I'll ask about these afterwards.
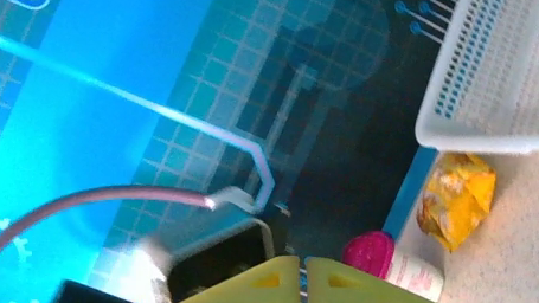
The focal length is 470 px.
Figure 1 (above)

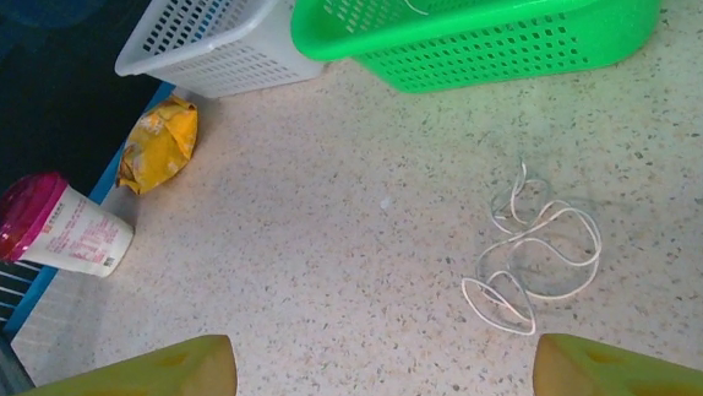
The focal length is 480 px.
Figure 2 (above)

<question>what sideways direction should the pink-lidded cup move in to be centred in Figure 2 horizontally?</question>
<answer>Right.</answer>
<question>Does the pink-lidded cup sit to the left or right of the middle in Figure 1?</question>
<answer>Right.</answer>
